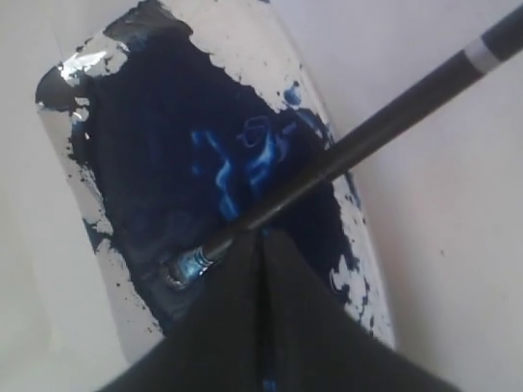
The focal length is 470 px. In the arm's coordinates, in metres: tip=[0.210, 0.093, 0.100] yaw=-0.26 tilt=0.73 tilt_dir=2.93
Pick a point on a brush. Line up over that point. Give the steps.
Brush: at (379, 128)
Spot straight below the gripper: (413, 163)
Error right in the image ≈ -0.009 m
Error up in the image ≈ 0.016 m
Image right, in the arm's axes = (cos(yaw), sin(yaw)) = (cos(-0.26), sin(-0.26)) = (0.966, -0.257)
Image up, in the arm's axes = (-sin(yaw), cos(yaw)) = (0.257, 0.966)
Move = error right * image right + error up * image up = -0.009 * (0.966, -0.257) + 0.016 * (0.257, 0.966) = (-0.005, 0.018) m
New position = tip + move = (0.210, 0.093) + (-0.005, 0.018) = (0.205, 0.111) m
Distance to move = sqrt((-0.005)^2 + 0.018^2) = 0.019 m
Lined up before moving (within 0.02 m)? 0.019 < 0.02, so yes
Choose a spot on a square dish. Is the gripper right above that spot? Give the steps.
Square dish: at (235, 17)
Spot straight below the gripper: (413, 163)
Error right in the image ≈ -0.087 m
Error up in the image ≈ 0.047 m
Image right, in the arm's axes = (cos(yaw), sin(yaw)) = (cos(-0.26), sin(-0.26)) = (0.966, -0.257)
Image up, in the arm's axes = (-sin(yaw), cos(yaw)) = (0.257, 0.966)
Move = error right * image right + error up * image up = -0.087 * (0.966, -0.257) + 0.047 * (0.257, 0.966) = (-0.072, 0.068) m
New position = tip + move = (0.210, 0.093) + (-0.072, 0.068) = (0.138, 0.161) m
Distance to move = sqrt((-0.072)^2 + 0.068^2) = 0.099 m
Lined up (within 0.02 m)? 0.099 >= 0.02, so no
